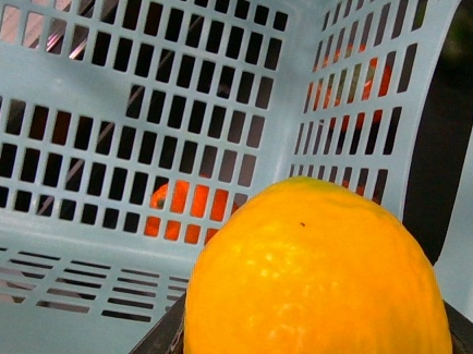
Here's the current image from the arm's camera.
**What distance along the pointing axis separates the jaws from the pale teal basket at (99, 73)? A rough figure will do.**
Looks like 8 in.

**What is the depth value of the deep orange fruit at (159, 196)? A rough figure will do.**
Close to 12 in.

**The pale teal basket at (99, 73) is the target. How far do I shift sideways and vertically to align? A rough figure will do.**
Move 5 in left and 0 in up to align with the pale teal basket at (99, 73).

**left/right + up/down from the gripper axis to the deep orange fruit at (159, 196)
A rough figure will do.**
Aligning the claw with the deep orange fruit at (159, 196) in the end effector's frame takes 3 in left and 3 in down.

